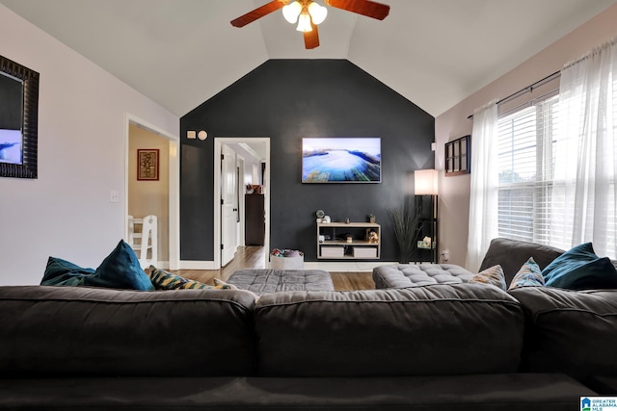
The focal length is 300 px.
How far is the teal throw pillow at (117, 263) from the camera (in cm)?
108.8
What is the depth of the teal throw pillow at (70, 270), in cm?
119.3
